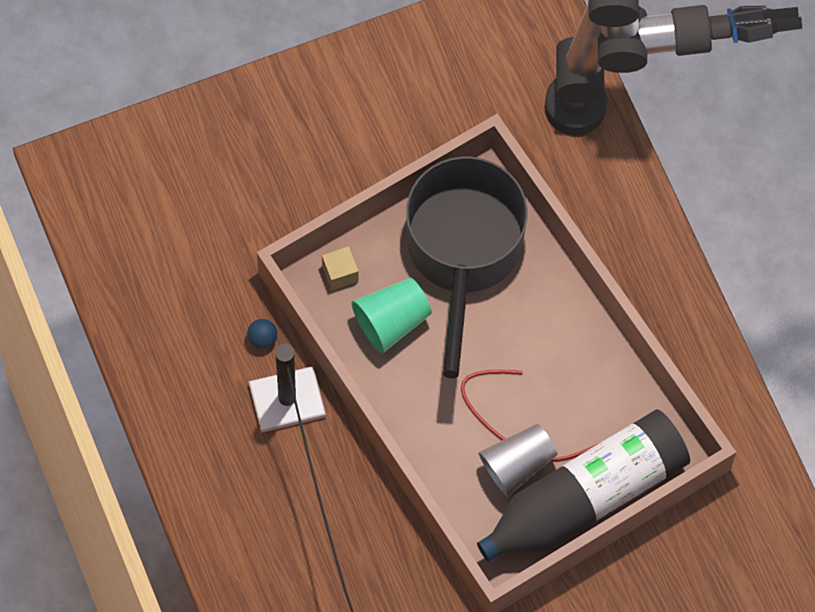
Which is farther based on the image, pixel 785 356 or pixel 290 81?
pixel 785 356

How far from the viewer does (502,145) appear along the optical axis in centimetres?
501.3

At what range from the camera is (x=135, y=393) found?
4921mm

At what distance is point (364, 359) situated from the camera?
16.210 ft

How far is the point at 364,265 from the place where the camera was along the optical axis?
16.382 ft

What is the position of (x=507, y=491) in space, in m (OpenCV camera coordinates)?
(0.136, 0.253, 4.820)

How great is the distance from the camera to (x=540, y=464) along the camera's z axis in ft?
15.851

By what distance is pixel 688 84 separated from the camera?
239.80 inches

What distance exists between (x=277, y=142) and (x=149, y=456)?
19.95 inches

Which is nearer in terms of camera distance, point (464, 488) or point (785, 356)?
point (464, 488)

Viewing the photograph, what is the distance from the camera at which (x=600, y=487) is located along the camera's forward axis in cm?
478.7

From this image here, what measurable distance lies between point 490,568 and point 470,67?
0.759 m

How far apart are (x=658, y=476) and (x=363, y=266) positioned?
0.526 meters

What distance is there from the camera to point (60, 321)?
591.3cm

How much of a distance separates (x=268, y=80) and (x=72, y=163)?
1.016ft

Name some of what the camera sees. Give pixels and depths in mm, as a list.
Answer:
- cup (391, 313): 4883 mm

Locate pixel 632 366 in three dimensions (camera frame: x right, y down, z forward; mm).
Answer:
(315, 84, 4943)

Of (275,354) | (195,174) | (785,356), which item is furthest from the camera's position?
(785,356)
